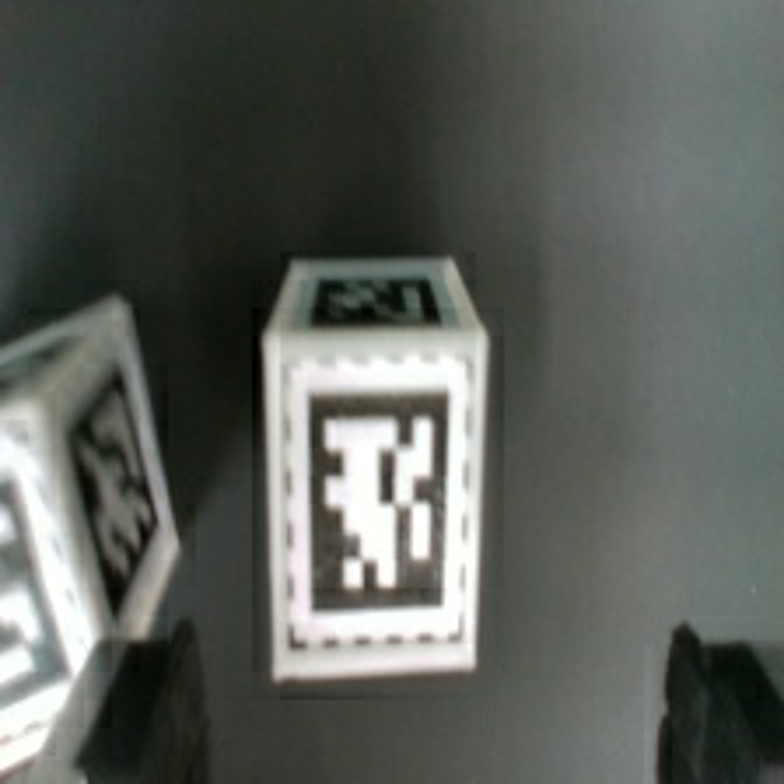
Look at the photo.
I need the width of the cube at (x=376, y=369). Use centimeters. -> 3.1
